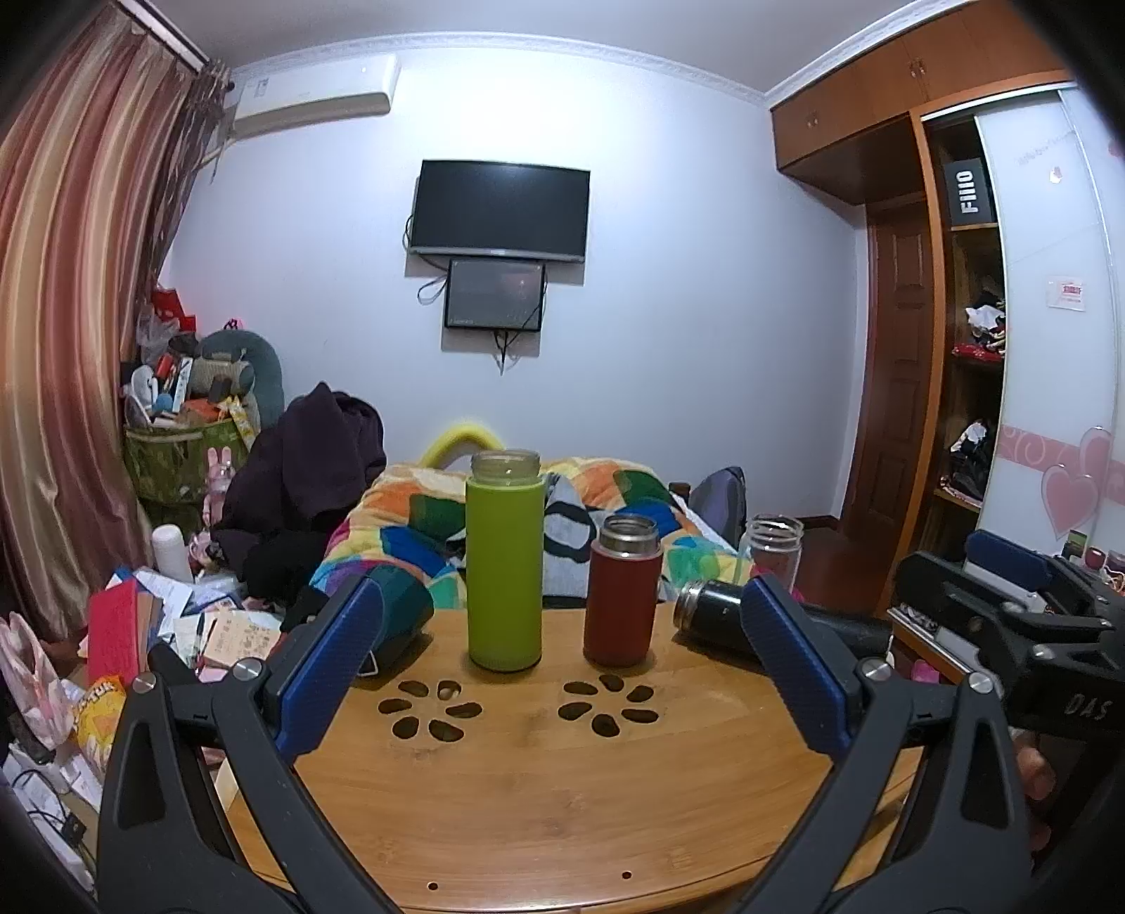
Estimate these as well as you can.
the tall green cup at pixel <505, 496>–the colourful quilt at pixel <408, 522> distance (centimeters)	59.8
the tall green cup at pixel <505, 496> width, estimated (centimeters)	5.8
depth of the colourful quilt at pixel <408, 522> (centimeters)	82.9
